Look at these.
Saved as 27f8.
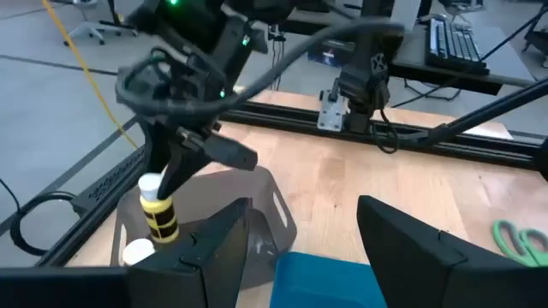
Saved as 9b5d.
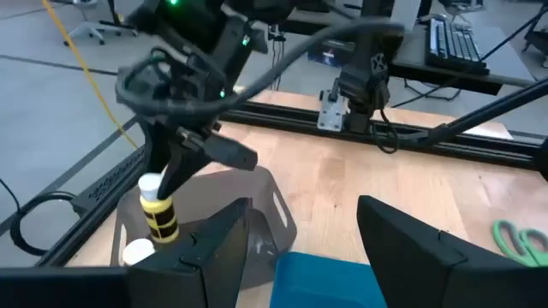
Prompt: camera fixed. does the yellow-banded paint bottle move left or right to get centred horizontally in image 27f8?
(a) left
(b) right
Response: (b) right

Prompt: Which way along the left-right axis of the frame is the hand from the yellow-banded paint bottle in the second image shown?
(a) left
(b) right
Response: (b) right

